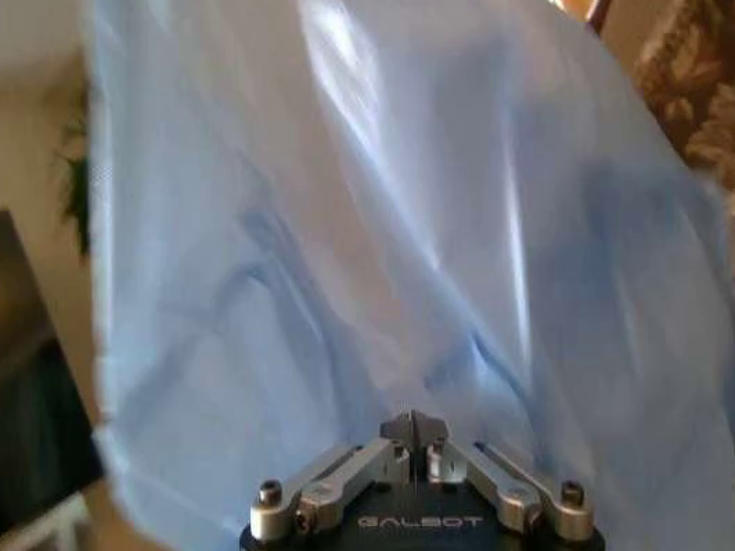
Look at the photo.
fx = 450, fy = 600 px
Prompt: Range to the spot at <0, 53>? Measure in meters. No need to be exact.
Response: The spot at <0, 53> sits about 2.20 meters away.

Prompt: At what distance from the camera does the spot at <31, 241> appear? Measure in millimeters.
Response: 2202 millimeters.

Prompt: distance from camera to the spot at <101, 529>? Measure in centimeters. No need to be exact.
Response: Looks like 206 centimeters.

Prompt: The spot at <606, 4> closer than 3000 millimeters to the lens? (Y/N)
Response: Y.

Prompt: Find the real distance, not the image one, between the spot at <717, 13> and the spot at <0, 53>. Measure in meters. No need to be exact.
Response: Approximately 2.87 meters.

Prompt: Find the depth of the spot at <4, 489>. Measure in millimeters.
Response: The spot at <4, 489> sits about 1763 millimeters away.

